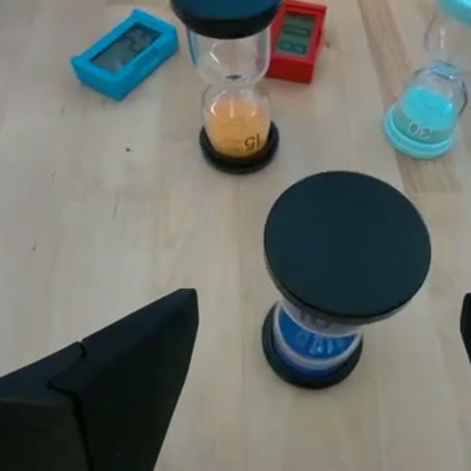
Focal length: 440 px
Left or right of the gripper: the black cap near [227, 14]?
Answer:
left
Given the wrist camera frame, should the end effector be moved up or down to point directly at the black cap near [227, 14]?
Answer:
up
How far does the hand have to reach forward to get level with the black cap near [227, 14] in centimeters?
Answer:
about 8.5 centimetres
